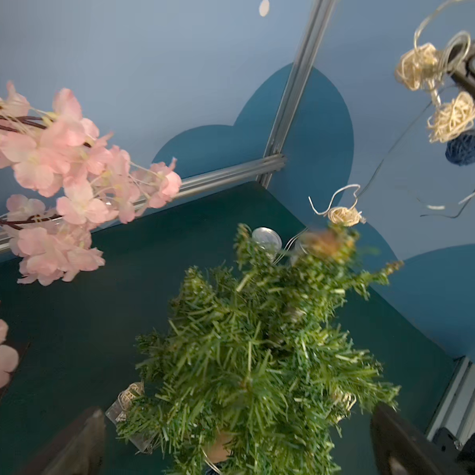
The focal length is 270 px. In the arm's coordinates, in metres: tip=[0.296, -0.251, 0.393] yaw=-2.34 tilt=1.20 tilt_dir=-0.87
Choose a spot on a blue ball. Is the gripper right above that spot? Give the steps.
Blue ball: pixel (468, 149)
Going straight down, the gripper lands at: (186, 463)
Gap right in the picture ~ 0.190 m
Gap up in the picture ~ 0.184 m
Picture right, in the arm's axes = (cos(yaw), sin(yaw)) = (cos(-2.34), sin(-2.34)) = (-0.696, -0.718)
Picture up, in the arm's axes = (-sin(yaw), cos(yaw)) = (0.718, -0.696)
Move = gap right * picture right + gap up * picture up = 0.190 * (-0.696, -0.718) + 0.184 * (0.718, -0.696) = (0.000, -0.264) m
Target = tip + move = (0.296, -0.251) + (0.000, -0.264) = (0.296, -0.515) m
Length of the move = sqrt(0.000**2 + (-0.264)**2) = 0.264 m
Lined up (within 0.02 m)? 0.264 >= 0.02, so no
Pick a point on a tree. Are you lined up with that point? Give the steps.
Tree: pixel (259, 375)
Going straight down, the gripper lands at: (186, 463)
Gap right in the picture ~ 0.034 m
Gap up in the picture ~ 0.037 m
Picture right, in the arm's axes = (cos(yaw), sin(yaw)) = (cos(-2.34), sin(-2.34)) = (-0.696, -0.718)
Picture up, in the arm's axes = (-sin(yaw), cos(yaw)) = (0.718, -0.696)
Move = gap right * picture right + gap up * picture up = 0.034 * (-0.696, -0.718) + 0.037 * (0.718, -0.696) = (0.003, -0.050) m
Target = tip + move = (0.296, -0.251) + (0.003, -0.050) = (0.299, -0.301) m
Length of the move = sqrt(0.003**2 + (-0.050)**2) = 0.050 m
Lined up (within 0.02 m)? 0.050 >= 0.02, so no
